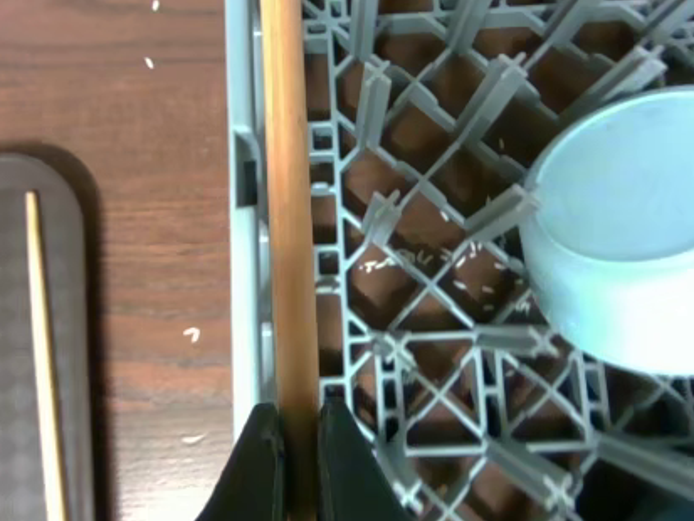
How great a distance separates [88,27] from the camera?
1.005 feet

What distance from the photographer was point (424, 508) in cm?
26.6

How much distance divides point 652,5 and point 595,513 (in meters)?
0.263

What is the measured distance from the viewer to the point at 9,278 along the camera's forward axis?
0.286 metres

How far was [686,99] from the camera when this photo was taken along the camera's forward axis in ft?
0.706

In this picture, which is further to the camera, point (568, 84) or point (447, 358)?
point (568, 84)

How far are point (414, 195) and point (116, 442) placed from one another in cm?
20.5

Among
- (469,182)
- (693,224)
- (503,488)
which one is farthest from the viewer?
(469,182)

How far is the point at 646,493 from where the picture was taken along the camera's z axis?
264 millimetres

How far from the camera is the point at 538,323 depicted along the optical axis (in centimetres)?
28.3

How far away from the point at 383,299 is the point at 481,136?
9.6cm

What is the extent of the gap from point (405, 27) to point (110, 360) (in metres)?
0.244

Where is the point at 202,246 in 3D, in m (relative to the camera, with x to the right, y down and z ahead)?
(-0.079, -0.008, 0.293)

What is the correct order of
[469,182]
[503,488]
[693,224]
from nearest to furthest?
[693,224]
[503,488]
[469,182]

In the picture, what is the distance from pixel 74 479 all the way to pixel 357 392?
0.153 meters

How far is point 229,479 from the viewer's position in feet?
0.227

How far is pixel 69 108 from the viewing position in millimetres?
300

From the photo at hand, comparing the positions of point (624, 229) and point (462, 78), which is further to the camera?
point (462, 78)

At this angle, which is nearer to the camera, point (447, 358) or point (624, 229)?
point (624, 229)

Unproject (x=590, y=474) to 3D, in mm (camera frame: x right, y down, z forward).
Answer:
(116, 103, 272)

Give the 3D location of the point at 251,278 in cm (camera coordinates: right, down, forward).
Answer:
(-3.5, 0.6, 19.4)

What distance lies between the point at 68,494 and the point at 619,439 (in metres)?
0.270

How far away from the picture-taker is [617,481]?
272 millimetres
